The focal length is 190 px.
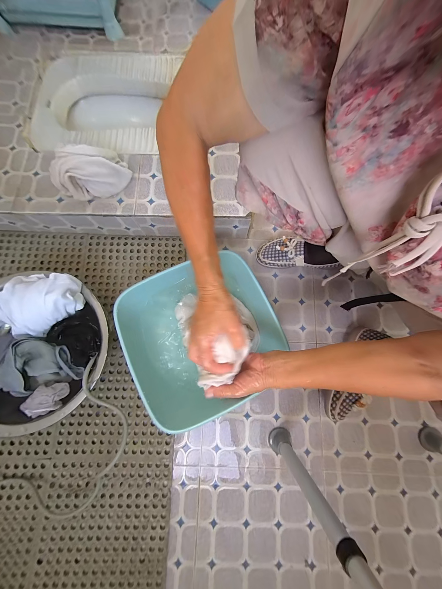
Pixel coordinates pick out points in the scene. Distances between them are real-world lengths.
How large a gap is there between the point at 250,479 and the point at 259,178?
634 millimetres

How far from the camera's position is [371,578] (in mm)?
225

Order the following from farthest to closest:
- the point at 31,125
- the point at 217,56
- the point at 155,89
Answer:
the point at 155,89 → the point at 31,125 → the point at 217,56

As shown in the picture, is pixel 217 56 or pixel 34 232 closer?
pixel 217 56

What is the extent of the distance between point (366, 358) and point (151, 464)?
52.3cm

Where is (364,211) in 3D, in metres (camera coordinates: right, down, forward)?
(0.151, -0.088, 0.198)

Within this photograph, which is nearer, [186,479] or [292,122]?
[292,122]

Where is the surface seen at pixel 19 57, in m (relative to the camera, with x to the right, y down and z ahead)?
(-0.622, -0.731, 0.579)

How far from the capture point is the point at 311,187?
0.22 metres

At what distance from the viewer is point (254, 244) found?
57.6 centimetres

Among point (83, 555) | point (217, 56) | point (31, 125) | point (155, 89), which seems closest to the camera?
point (217, 56)

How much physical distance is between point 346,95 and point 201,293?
23.0 centimetres

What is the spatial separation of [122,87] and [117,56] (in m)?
0.08

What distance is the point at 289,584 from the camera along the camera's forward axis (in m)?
0.42

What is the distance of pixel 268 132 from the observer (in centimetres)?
18.0

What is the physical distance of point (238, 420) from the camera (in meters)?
0.47

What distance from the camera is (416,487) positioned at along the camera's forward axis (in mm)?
456

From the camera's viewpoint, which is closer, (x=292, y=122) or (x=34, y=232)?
(x=292, y=122)

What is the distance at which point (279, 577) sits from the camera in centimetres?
41.8

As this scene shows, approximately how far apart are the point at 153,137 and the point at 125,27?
486mm

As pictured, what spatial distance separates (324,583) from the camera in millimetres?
424

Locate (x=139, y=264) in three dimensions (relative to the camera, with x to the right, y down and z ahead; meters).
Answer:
(-0.236, -0.087, 0.546)

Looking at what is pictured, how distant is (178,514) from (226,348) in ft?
1.55
